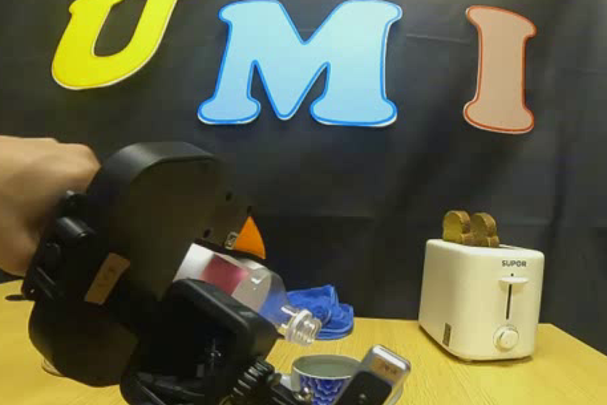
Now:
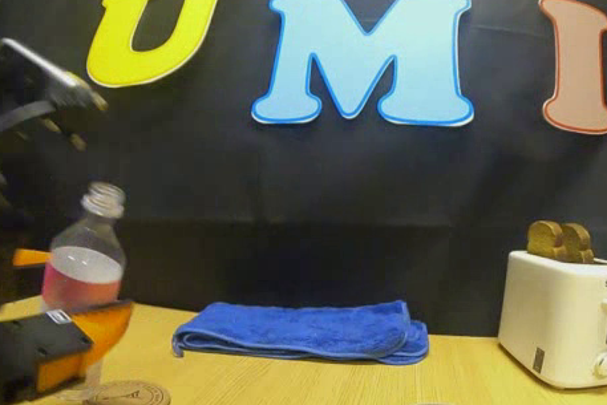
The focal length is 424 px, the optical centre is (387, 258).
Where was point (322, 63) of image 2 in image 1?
[262, 69]
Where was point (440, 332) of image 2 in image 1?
[367, 316]
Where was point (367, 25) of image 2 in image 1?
[305, 35]
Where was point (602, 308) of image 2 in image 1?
[500, 286]
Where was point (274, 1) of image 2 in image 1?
[223, 12]
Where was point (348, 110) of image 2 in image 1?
[283, 113]
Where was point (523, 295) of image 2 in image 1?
[437, 279]
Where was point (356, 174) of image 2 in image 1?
[289, 170]
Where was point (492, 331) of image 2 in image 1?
[413, 314]
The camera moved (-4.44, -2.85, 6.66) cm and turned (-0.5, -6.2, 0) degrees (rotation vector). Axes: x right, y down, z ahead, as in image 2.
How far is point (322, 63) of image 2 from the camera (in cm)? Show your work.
Match in image 1: (262, 69)
Lens distortion: too large to triangulate
Estimated depth ≈ 63.0 cm
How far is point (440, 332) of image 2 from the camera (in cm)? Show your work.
Match in image 1: (367, 316)
Lens distortion: too large to triangulate
Estimated depth ≈ 69.8 cm
